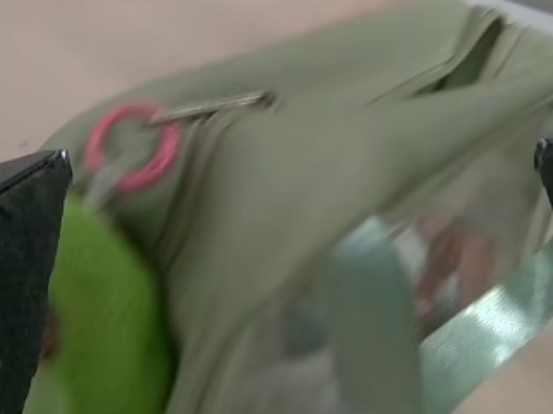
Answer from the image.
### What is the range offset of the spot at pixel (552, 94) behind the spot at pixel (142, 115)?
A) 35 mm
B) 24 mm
A) 35 mm

